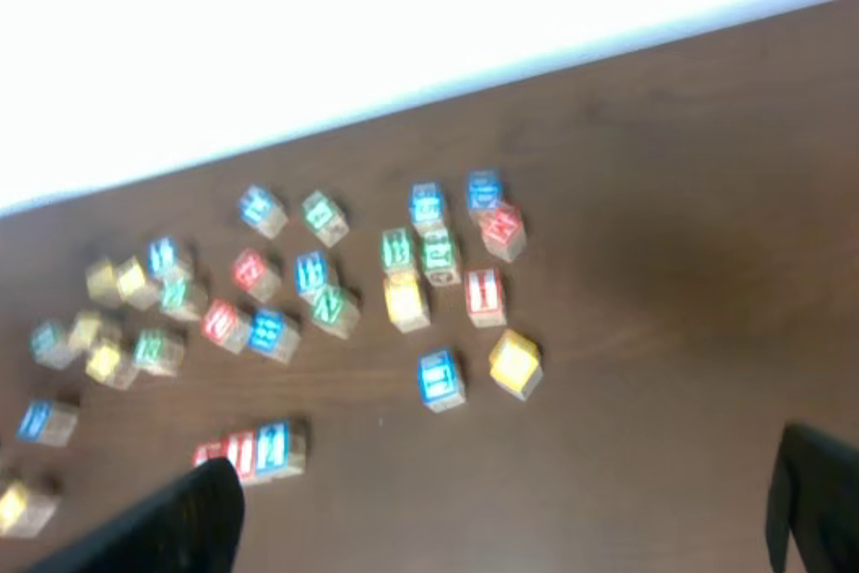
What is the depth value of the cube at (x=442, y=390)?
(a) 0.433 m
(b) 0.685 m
(a)
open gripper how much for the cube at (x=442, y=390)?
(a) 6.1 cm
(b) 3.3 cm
(b)
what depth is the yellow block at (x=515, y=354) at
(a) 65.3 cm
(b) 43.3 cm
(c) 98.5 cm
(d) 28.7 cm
(b)
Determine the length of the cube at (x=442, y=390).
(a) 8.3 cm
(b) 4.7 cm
(b)
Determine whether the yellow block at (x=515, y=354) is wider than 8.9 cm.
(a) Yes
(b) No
(b)
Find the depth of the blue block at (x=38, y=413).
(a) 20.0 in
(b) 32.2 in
(a)
